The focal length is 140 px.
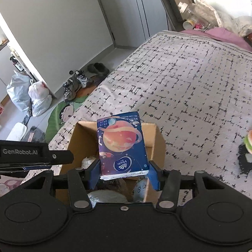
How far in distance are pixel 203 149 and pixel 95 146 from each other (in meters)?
0.233

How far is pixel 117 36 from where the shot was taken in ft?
4.656

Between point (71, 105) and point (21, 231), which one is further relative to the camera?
point (71, 105)

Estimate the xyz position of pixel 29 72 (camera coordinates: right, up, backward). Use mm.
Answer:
(-956, 535, -1136)

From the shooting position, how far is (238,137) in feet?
0.793

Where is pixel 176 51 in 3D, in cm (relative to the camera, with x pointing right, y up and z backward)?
(18.6, 27.4, -45.7)

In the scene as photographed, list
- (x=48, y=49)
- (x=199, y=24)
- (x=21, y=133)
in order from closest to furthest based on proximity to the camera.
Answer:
1. (x=199, y=24)
2. (x=48, y=49)
3. (x=21, y=133)

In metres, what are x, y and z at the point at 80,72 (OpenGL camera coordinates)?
(-0.413, 0.492, -1.214)

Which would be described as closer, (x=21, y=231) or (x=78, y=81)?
(x=21, y=231)

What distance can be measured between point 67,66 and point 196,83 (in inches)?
49.04

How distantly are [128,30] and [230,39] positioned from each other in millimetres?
1108

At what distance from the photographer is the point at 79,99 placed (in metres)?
1.172

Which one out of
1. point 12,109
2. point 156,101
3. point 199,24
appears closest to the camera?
point 156,101

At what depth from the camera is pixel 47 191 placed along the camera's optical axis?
6.2 centimetres

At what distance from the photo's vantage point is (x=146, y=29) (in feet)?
3.746

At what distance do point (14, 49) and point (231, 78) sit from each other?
153.9 cm

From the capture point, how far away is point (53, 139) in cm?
37.5

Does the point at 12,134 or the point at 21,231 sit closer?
the point at 21,231

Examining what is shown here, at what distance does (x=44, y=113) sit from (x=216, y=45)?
139.7cm

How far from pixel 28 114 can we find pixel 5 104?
1.037 m

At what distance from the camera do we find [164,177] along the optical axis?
9.5 centimetres

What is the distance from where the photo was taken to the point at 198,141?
0.896 ft

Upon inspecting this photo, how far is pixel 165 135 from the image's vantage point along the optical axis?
30.9 cm
